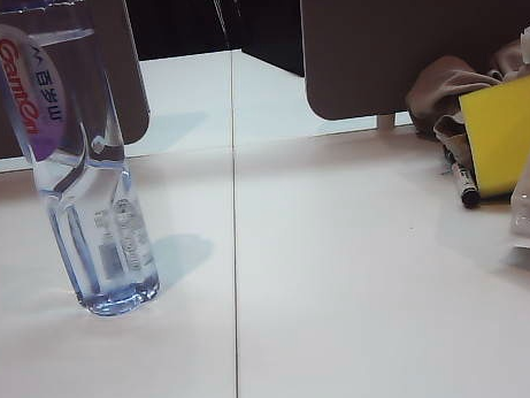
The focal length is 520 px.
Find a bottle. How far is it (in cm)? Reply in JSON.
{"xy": [41, 40], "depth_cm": 28.5}
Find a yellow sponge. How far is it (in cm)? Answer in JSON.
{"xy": [506, 115], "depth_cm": 46.3}
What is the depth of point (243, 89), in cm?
93.1
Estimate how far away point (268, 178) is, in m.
0.576
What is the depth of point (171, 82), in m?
1.037
